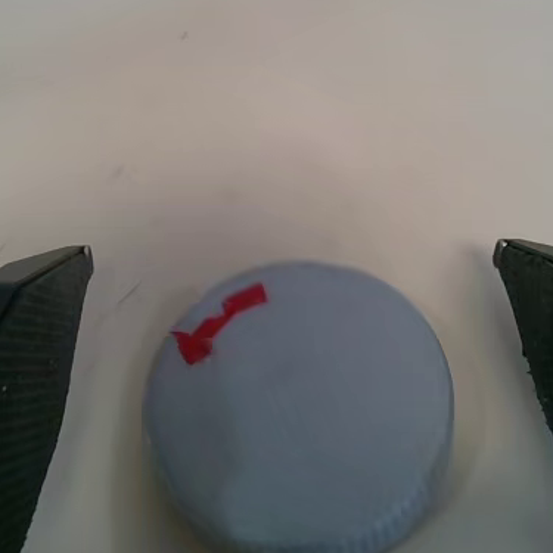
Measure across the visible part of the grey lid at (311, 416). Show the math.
Actual size ≈ 4.2 cm
Endpoints: (143, 416), (453, 416)
Size in pixels = 453 - 143 = 310 px
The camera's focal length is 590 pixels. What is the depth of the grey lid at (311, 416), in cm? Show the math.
Depth = focal length · actual size / size in pixels = 590 · 4.2 / 310 = 8.0 cm
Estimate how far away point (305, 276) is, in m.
0.09
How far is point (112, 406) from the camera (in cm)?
9.5
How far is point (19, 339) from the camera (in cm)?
7.1
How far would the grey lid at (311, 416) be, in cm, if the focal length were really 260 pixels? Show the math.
Depth = focal length · actual size / size in pixels = 260 · 4.2 / 310 = 3.5 cm
